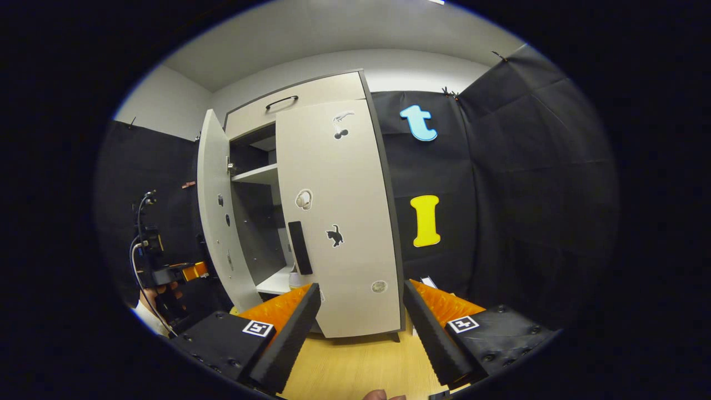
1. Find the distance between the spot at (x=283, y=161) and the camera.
~43.5 centimeters.
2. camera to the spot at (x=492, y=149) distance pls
~73.2 centimeters.
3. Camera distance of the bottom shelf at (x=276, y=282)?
~56.3 centimeters.
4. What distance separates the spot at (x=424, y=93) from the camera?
~95.7 centimeters.
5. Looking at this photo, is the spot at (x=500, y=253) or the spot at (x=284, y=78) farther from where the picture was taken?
The spot at (x=284, y=78).
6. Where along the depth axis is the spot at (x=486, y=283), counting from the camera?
~80.8 centimeters.
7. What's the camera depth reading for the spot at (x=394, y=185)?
~95.4 centimeters.
